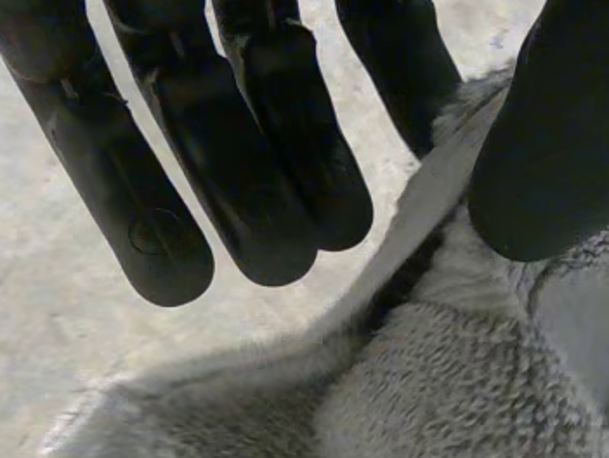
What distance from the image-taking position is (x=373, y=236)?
28.60 inches

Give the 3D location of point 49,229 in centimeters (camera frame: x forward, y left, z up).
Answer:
(61.0, 22.1, -0.2)

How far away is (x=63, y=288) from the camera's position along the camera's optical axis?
607 millimetres

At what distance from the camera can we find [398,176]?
749mm

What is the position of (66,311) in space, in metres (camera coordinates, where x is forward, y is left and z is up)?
(0.605, 0.207, -0.073)

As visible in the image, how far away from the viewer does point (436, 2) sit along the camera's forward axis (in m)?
0.80

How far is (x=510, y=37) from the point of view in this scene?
0.83m

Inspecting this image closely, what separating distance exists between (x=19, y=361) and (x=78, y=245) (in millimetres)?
111

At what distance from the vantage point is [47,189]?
2.018ft

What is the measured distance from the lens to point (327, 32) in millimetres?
737

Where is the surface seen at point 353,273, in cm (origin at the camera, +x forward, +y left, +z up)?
(71.6, -5.2, -4.7)

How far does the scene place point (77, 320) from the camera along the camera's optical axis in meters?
0.61

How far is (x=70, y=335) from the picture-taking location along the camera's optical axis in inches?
23.72
